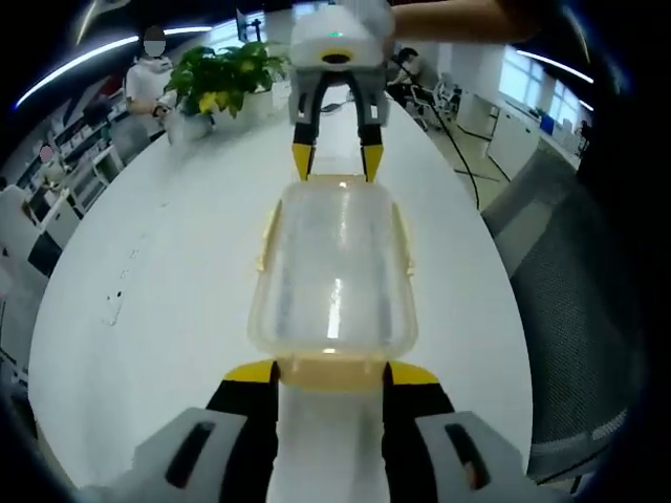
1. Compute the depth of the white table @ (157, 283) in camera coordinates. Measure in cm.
The white table @ (157, 283) sits about 24.3 cm away.
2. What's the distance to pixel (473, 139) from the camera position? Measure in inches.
Somewhere near 106.0 in.
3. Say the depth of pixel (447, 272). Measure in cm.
Roughly 24.4 cm from the viewpoint.
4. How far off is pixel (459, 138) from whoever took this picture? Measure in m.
2.638 m or so.
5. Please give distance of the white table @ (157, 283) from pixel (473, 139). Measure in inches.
About 160.0 in apart.
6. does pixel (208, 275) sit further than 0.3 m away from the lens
no
